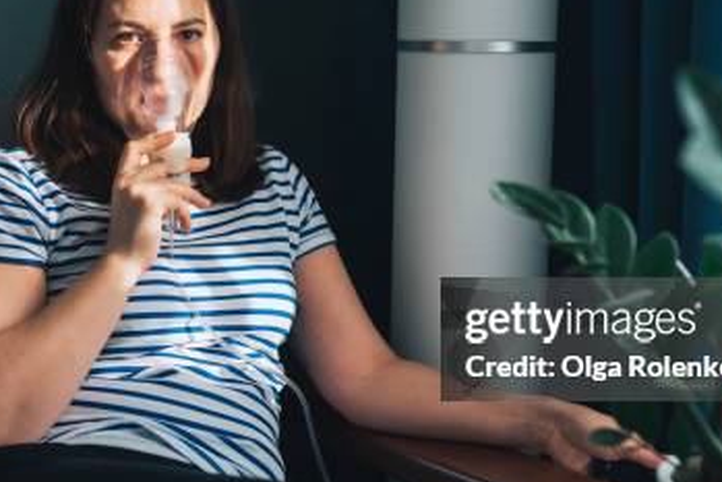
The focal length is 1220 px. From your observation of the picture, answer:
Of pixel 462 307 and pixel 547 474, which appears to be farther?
pixel 462 307

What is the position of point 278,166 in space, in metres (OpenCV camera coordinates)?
(-0.11, -0.10, 1.63)

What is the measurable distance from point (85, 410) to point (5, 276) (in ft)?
0.57

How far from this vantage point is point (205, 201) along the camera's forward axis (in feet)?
4.62

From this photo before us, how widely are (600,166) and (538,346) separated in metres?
0.26

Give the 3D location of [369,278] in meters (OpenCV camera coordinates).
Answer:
(0.01, 0.06, 2.07)

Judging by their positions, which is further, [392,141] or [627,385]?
[392,141]

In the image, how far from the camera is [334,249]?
163 centimetres

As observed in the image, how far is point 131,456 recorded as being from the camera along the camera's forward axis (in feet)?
4.23

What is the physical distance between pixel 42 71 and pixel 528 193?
2.81 ft

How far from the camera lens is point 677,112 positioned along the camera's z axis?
152 centimetres

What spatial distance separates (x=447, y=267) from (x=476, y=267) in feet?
0.13

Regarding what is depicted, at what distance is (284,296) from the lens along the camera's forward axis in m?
1.52

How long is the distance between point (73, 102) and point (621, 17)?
28.5 inches

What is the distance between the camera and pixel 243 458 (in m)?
1.40

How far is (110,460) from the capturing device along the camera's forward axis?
124 centimetres

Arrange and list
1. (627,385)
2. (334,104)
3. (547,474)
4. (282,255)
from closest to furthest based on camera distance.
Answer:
1. (627,385)
2. (547,474)
3. (282,255)
4. (334,104)

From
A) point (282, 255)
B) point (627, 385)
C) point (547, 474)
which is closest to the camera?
point (627, 385)

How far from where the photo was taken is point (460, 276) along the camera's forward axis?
63.3 inches

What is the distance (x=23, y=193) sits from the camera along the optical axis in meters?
1.39

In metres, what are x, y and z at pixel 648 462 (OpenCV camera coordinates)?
(0.26, 0.20, 1.13)

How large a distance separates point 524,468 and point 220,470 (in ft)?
1.10

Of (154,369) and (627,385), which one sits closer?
(627,385)
